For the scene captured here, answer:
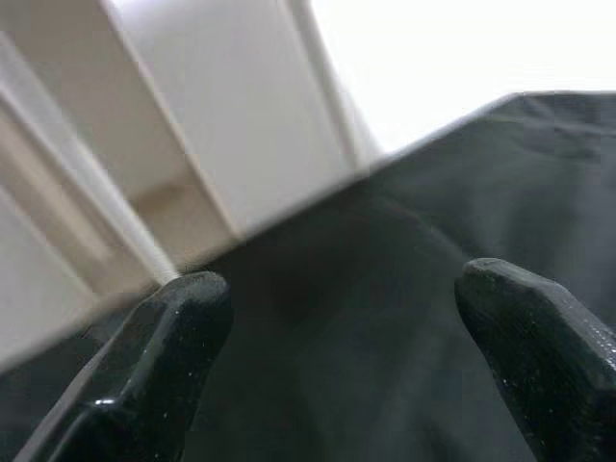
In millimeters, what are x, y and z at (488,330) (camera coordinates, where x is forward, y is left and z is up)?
(86, -39, -22)

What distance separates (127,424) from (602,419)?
0.069m

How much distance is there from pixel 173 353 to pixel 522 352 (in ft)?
0.211

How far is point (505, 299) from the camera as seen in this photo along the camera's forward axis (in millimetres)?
79

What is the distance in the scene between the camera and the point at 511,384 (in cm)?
7.8

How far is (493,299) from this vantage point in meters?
0.083

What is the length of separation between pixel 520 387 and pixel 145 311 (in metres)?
0.073

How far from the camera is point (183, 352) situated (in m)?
0.073

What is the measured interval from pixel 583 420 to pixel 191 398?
0.220 ft

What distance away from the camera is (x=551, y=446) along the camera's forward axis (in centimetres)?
6.6

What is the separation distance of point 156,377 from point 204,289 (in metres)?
0.025

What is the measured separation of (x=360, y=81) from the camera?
597 millimetres

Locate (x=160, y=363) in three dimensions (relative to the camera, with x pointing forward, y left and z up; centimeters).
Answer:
(6.5, 2.5, -2.2)

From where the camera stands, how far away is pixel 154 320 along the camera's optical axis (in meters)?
0.070

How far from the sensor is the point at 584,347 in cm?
6.1

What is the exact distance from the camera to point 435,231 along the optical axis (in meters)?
0.401

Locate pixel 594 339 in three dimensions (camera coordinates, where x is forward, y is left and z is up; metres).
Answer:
(0.061, -0.044, -0.017)
